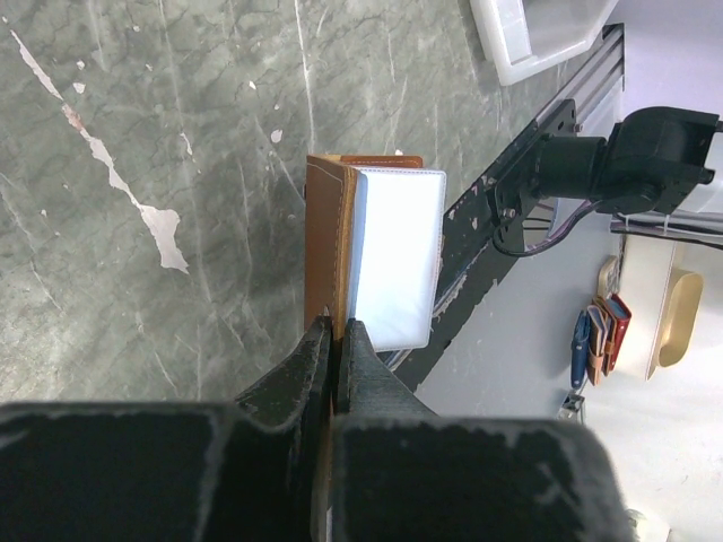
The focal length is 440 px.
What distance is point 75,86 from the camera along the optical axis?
0.574 ft

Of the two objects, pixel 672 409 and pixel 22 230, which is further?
pixel 672 409

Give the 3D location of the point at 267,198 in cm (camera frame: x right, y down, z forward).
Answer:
(-5.2, -4.3, 24.9)

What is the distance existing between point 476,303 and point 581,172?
0.527ft

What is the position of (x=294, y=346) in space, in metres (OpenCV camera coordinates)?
(-0.043, 0.046, 0.285)

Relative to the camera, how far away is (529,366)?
1.949 ft

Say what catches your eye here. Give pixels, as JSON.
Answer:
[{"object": "card holder", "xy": [329, 232]}]

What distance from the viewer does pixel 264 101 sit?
0.775 ft

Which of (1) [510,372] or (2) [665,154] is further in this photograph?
(1) [510,372]

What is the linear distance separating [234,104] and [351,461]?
0.226 m

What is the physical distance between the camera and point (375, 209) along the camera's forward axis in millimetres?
199

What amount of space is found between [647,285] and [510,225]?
535mm

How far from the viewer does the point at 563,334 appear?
672 millimetres

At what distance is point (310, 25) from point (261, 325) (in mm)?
174

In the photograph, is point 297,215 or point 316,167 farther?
point 297,215

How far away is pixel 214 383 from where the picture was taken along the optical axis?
24.8cm

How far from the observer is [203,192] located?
0.729ft

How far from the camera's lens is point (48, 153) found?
6.80 inches
